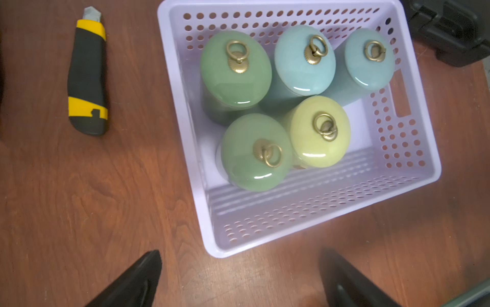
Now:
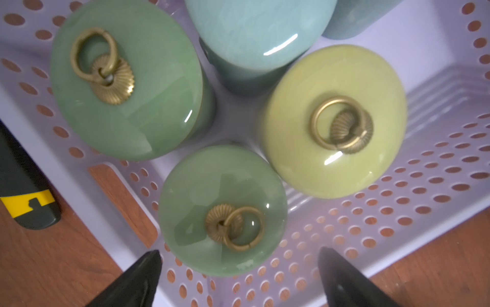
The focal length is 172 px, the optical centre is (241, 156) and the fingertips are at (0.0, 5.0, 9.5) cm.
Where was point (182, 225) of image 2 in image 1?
[241, 144]
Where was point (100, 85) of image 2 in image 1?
[234, 61]
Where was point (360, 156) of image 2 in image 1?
[330, 144]
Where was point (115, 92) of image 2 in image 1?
[237, 67]
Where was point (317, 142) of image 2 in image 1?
[314, 129]
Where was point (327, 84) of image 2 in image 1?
[322, 108]
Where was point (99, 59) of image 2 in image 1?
[238, 52]
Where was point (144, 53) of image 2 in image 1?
[254, 61]
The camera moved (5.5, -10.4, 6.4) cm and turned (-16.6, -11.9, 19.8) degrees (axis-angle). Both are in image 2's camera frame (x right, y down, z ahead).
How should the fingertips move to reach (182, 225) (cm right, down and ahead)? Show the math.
Match in image 1: (241, 144)
Lens distortion: small
Without the rotation = (241, 144) rotated by (16.6, 11.9, -19.8) degrees = (264, 86)
Disparity in y = 86 - 225 = -139 px
Pixels from centre = 86 - 156 = -70 px
Depth = (focal length * move down - pixels from centre * move ahead) / disparity = (172 * (-10.4) - (-70) * 6.4) / (-139) = (-1788.8 - (-448)) / (-139) = -1340.8 / (-139) = 9.6 cm
Right of the camera ≈ -3.3 cm
Down from the camera ≈ 3.6 cm
From the fingertips = (right, down, depth) - fingertips = (-3.3, 3.6, 9.6) - (0.0, 5.0, 9.5) = (-3.3, -1.4, 0.1) cm
If I closed now, would that point be between the fingertips? maybe
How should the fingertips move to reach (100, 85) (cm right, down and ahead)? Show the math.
Match in image 1: (234, 61)
Lens distortion: small
Without the rotation = (234, 61) rotated by (16.6, 11.9, -19.8) degrees = (223, -13)
Disparity in x = 223 - 100 = 123 px
Pixels from centre = 223 - 241 = -18 px
Depth = (focal length * move right - pixels from centre * move ahead) / disparity = (172 * 5.5 - (-18) * 6.4) / 123 = (946 - (-115.2)) / 123 = 1061.2 / 123 = 8.6 cm
Right of the camera ≈ -7.1 cm
Down from the camera ≈ -3.3 cm
From the fingertips = (right, down, depth) - fingertips = (-7.1, -3.3, 8.6) - (0.0, 5.0, 9.5) = (-7.1, -8.3, -0.9) cm
If I closed now, would that point be between the fingertips? no
